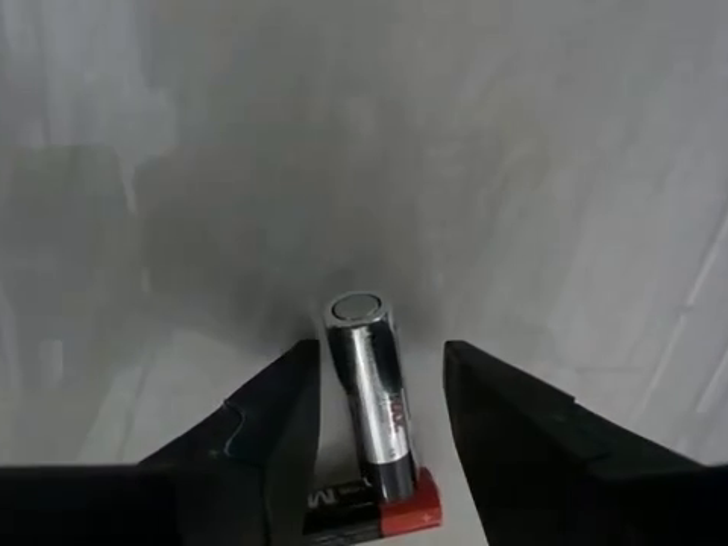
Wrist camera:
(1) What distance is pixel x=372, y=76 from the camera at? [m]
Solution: 0.090 m
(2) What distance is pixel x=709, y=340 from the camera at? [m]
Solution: 0.136 m
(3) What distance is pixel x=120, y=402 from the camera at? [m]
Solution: 0.105 m
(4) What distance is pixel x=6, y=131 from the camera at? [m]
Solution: 0.080 m
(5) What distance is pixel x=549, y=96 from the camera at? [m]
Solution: 0.099 m
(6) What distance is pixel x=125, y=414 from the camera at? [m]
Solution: 0.106 m
